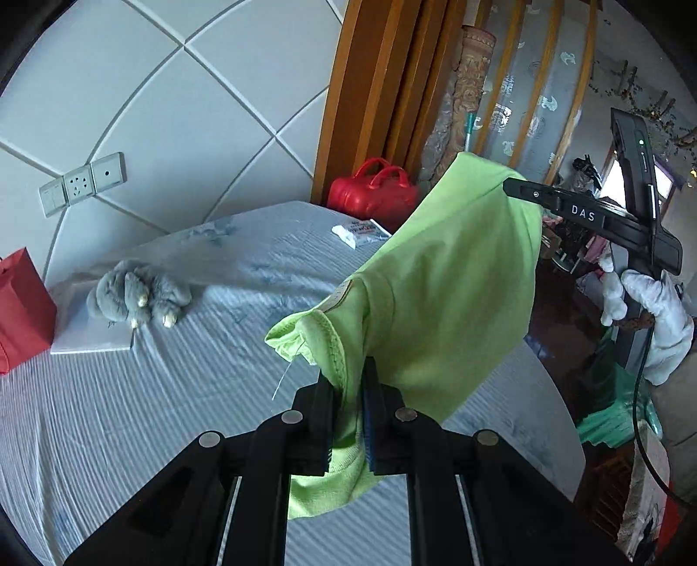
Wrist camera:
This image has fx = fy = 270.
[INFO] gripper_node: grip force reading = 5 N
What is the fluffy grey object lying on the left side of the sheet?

It looks like a grey stuffed toy.

what is distance of the bed seen at (174, 392) to the camera

approximately 266mm

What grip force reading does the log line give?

The log line gives a grip force of 5 N.

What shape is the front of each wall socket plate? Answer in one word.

Square

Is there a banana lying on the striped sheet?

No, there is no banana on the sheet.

